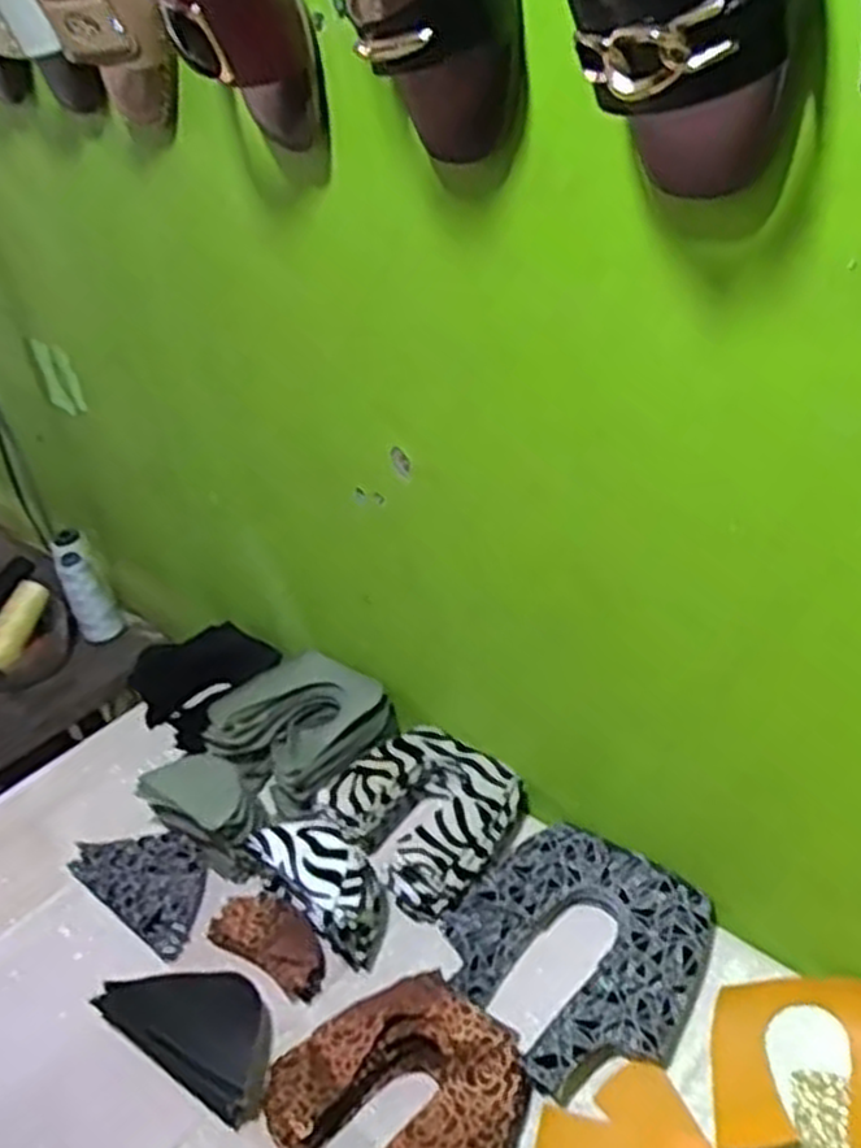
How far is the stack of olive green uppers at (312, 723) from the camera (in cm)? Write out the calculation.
Opposite edges: (246, 777), (366, 676)
Actual size ≈ 15.1 cm
Size in pixels = √((366 − 246)² + (777 − 676)²) = 157 px
Focal length ≈ 950 px
Depth = focal length × actual size ÷ size in pixels = 950 × 15.1 ÷ 157 = 91.4 cm
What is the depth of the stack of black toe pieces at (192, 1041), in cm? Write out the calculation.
Opposite edges: (104, 984), (255, 1116)
Actual size ≈ 14.7 cm
Size in pixels = √((255 − 104)² + (1116 − 984)²) = 201 px
Depth = focal length × actual size ÷ size in pixels = 950 × 14.7 ÷ 201 = 69.5 cm
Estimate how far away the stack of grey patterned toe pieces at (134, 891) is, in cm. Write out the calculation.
Opposite edges: (78, 845), (185, 945)
Actual size ≈ 12.6 cm
Size in pixels = √((185 − 78)² + (945 − 845)²) = 146 px
Depth = focal length × actual size ÷ size in pixels = 950 × 12.6 ÷ 146 = 82.0 cm
